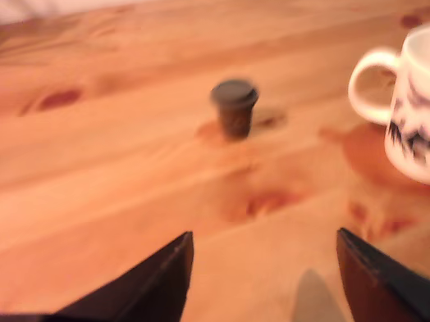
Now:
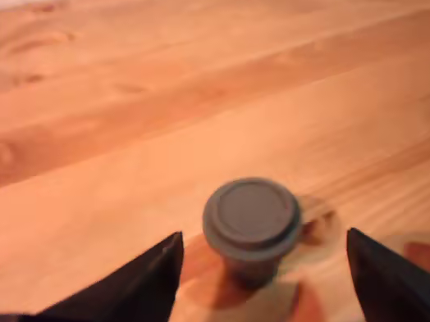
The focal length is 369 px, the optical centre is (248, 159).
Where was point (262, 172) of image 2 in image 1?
hidden
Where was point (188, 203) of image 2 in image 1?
[204, 108]
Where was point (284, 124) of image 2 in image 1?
[266, 75]
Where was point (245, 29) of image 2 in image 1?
[251, 25]
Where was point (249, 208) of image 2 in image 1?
[232, 89]
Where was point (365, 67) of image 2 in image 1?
[326, 48]
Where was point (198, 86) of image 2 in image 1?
[216, 55]
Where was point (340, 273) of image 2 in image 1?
[282, 137]
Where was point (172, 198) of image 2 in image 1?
[196, 106]
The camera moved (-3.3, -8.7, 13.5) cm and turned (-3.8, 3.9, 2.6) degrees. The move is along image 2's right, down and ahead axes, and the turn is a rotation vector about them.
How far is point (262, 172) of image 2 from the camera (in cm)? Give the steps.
Same point in image 1: hidden, so can't triangulate
Depth: about 19.9 cm
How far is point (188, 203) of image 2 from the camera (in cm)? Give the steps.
Same point in image 1: (204, 108)
Lens distortion: small
Corrected for the turn = (204, 108) rotated by (3.8, -3.9, -2.6) degrees = (175, 85)
Parallax in y = 85 - 203 = -118 px
Pixels from centre = 85 - 159 = -74 px
Depth = (focal length * move down - pixels from centre * move ahead) / parallax = (369 * (-8.7) - (-74) * 13.5) / (-118) = (-3210.3 - (-999)) / (-118) = -2211.3 / (-118) = 18.7 cm
